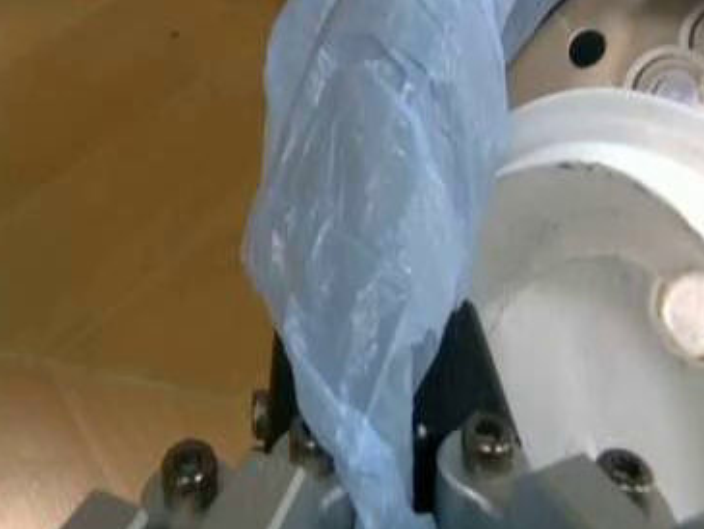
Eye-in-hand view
Please tell me the depth of the spot at pixel column 263, row 336 as seen from the camera. Answer: About 71.2 cm.
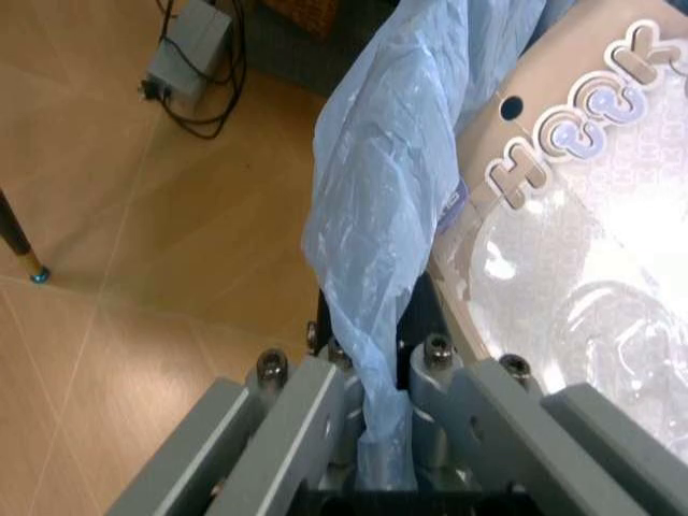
Please tell me the depth of the spot at pixel column 299, row 349 as seen from the camera. Answer: About 85.8 cm.
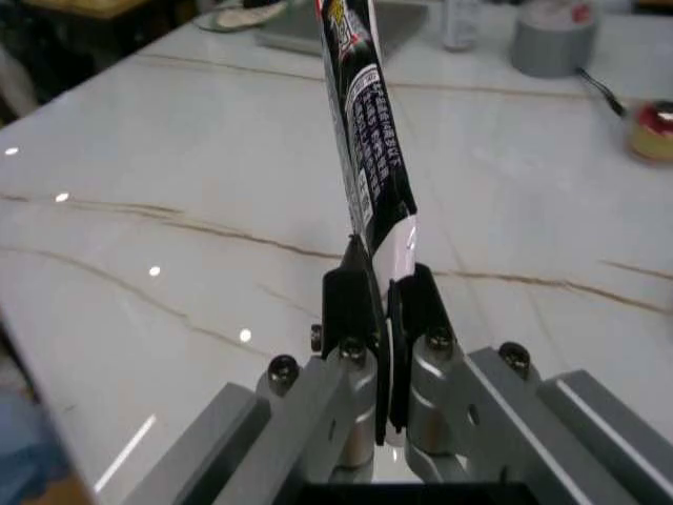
Please tell me the depth of the spot at pixel column 406, row 25 as seen from the camera. Answer: About 53.4 cm.
